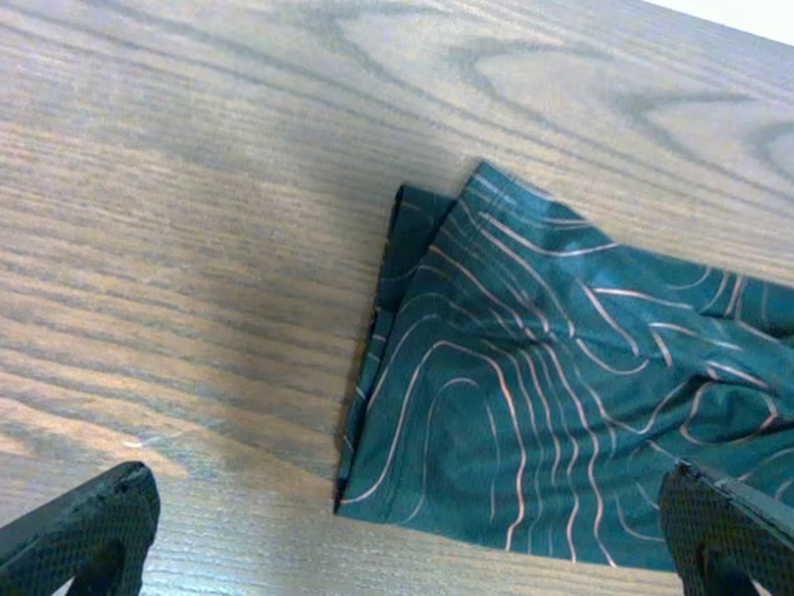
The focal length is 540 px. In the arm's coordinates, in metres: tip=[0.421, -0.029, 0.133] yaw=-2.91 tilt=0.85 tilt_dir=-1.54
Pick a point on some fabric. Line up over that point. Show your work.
Fabric: at (581, 358)
Where the gripper would land: (331, 499)
Gap right in the picture ≈ 0.117 m
Gap up in the picture ≈ 0.065 m
Picture right, in the arm's axes = (cos(yaw), sin(yaw)) = (cos(-2.91), sin(-2.91)) = (-0.973, -0.230)
Picture up, in the arm's axes = (-sin(yaw), cos(yaw)) = (0.230, -0.973)
Move = gap right × picture right + gap up × picture up = 0.117 × (-0.973, -0.230) + 0.065 × (0.230, -0.973) = (-0.099, -0.090) m
Goal = tip + move = (0.421, -0.029) + (-0.099, -0.090) = (0.322, -0.119) m
Length of the move = √((-0.099)² + (-0.090)²) = 0.134 m
Lined up before moving (within 0.02 m)? 0.134 ≥ 0.02, so no
